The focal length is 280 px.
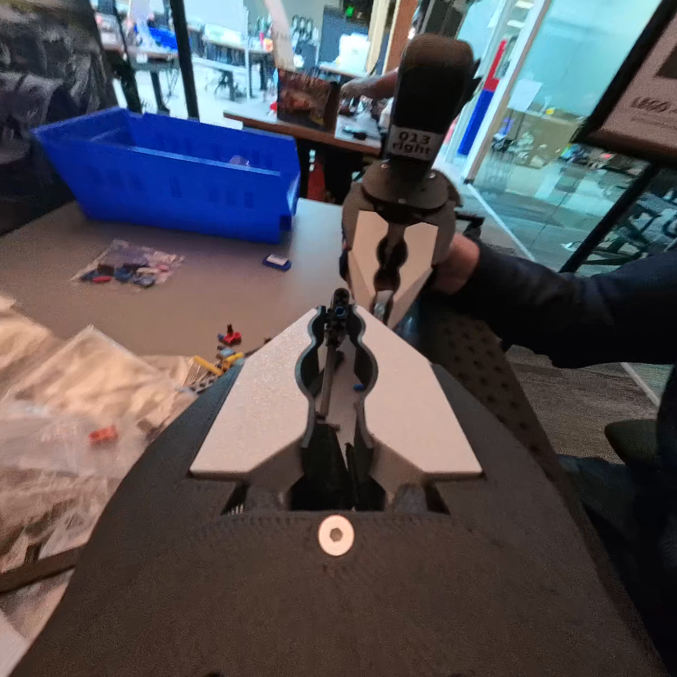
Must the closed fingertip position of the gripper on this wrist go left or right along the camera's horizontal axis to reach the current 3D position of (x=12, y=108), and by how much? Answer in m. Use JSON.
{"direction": "left", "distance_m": 0.377}

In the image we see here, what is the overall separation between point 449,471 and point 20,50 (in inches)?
23.29

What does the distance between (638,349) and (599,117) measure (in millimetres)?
411

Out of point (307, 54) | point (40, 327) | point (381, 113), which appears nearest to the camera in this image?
point (40, 327)

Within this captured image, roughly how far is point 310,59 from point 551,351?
247.56 inches

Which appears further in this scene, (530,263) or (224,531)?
(530,263)

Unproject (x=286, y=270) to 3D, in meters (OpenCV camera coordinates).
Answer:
(-0.071, -0.093, 0.390)

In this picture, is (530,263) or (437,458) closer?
(437,458)

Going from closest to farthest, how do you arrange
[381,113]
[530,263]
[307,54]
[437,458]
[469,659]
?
[469,659] → [437,458] → [530,263] → [381,113] → [307,54]

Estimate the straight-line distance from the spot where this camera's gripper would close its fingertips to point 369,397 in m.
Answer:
0.077

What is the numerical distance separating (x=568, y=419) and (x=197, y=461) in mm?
1592

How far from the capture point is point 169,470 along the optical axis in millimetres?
63

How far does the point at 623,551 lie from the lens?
29.1cm

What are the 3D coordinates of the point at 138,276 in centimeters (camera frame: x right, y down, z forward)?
(-22.7, -7.0, 32.3)

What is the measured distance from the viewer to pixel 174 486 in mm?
60

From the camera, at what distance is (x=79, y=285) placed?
0.303 m

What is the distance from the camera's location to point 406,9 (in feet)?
8.753

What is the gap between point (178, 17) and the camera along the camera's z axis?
999 mm

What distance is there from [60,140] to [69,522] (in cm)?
39.9

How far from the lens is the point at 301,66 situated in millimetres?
4552

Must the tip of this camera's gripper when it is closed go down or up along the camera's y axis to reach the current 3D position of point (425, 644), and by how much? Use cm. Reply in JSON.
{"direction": "down", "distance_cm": 5.7}

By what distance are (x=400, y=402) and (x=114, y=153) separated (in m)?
0.444

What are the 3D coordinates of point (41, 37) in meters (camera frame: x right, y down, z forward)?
(-0.360, -0.364, 0.344)

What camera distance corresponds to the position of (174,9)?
3.235 feet

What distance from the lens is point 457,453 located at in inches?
2.63

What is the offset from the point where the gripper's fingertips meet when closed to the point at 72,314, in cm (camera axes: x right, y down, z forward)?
(-25.5, -0.7, 12.1)

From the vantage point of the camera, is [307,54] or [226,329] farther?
[307,54]
